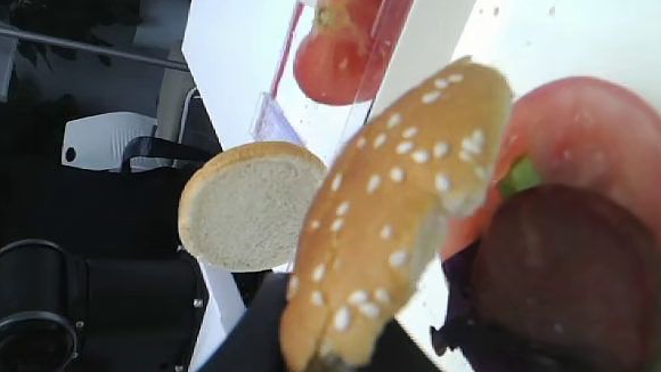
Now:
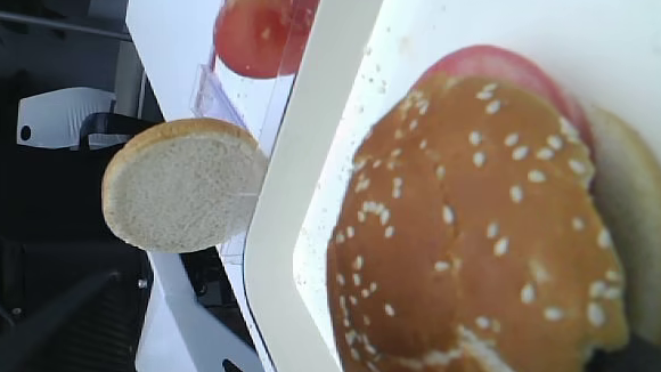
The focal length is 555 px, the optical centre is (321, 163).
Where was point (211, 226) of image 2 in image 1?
[275, 247]
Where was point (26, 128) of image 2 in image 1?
[71, 150]
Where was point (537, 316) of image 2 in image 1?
moved
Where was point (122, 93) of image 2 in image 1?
[164, 118]
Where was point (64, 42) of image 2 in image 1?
[109, 69]
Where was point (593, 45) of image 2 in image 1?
out of view
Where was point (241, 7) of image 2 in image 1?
[322, 38]
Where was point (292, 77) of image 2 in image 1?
[369, 102]
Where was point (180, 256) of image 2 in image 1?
[234, 274]
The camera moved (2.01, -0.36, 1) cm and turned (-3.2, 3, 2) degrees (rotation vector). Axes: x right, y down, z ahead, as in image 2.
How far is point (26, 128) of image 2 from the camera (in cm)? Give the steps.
Match in image 1: (71, 150)
Lens distortion: small
Without the rotation = (71, 150) rotated by (3.2, -3, -2) degrees = (34, 128)
Disparity in x = 34 − 26 = 8 px, too small to triangulate
Depth by eye ≈ 187.6 cm
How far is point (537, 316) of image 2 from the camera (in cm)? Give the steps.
Match in image 1: it moved, so can't triangulate
Depth by eye ≈ 8.7 cm
